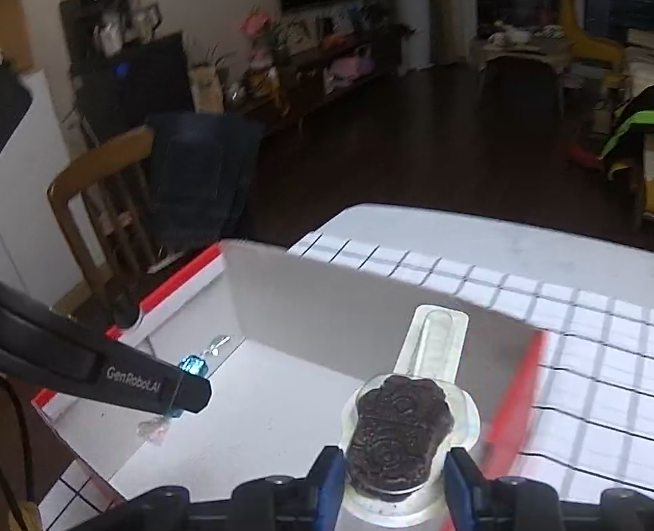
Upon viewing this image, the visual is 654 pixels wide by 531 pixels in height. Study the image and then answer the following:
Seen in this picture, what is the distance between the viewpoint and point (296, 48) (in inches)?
131.29

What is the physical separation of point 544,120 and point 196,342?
3118mm

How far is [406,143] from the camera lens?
279.6cm

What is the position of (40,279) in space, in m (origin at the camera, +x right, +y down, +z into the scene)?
(-1.150, 0.013, 1.786)

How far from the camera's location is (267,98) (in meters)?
2.88

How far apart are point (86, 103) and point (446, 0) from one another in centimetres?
344.3

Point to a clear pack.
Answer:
(398, 436)

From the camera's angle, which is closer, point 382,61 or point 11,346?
point 11,346

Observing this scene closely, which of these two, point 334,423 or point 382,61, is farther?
point 382,61

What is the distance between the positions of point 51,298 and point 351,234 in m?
1.70

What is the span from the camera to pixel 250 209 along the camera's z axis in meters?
1.31

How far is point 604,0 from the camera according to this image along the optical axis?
354.6 centimetres

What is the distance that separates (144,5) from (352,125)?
1527mm

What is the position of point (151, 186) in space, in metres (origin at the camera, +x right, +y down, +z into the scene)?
(-0.431, -0.201, 1.178)

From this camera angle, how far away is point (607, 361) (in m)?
0.38

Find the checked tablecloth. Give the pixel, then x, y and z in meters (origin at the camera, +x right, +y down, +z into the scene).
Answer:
(642,367), at (0.270, 0.081, 0.365)

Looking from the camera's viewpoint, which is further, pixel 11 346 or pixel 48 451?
pixel 48 451

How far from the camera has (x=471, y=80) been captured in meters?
3.87

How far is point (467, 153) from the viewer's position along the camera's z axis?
8.463ft
